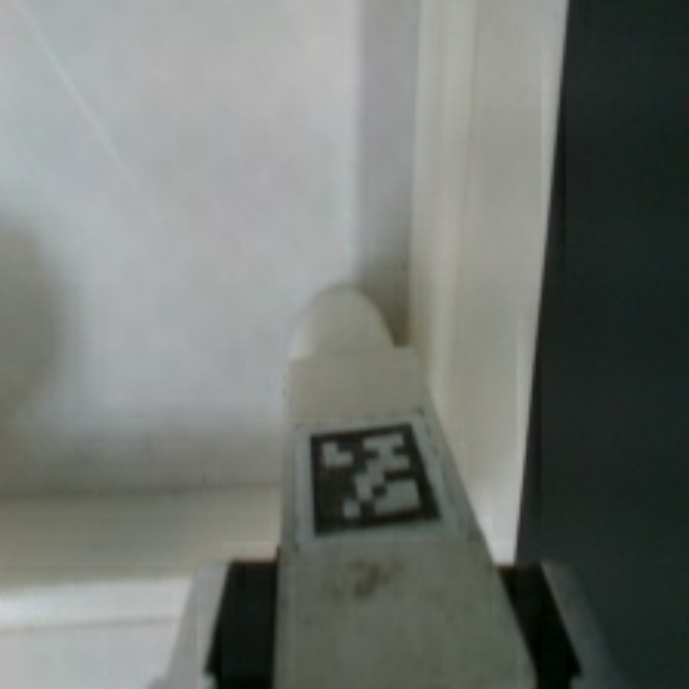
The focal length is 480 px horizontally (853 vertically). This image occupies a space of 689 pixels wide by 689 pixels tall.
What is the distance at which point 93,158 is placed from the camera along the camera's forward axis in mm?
125

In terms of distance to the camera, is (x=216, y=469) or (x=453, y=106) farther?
(x=216, y=469)

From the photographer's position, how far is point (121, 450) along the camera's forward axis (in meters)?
0.138

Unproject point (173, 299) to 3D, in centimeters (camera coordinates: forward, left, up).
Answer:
(13.3, 4.8, 0.6)

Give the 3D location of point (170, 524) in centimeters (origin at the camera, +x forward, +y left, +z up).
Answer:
(13.1, 4.8, -2.8)

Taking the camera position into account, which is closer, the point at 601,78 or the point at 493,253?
the point at 493,253

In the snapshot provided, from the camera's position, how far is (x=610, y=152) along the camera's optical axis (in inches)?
5.72

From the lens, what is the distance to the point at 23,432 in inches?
5.24

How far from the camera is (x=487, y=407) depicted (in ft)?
0.400

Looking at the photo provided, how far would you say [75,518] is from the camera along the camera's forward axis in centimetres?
13.1

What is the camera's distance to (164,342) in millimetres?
135

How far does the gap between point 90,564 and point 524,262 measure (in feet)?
0.369

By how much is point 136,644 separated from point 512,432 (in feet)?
0.320

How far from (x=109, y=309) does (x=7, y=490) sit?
4.1 cm

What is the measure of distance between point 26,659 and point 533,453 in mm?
146

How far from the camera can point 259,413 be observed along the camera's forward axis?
141 millimetres

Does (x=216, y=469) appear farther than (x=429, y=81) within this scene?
Yes

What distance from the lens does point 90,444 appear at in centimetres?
13.6

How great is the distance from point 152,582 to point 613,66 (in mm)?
148

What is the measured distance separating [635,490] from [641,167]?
0.206 ft

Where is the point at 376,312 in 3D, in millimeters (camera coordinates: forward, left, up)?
(136, -8, 4)
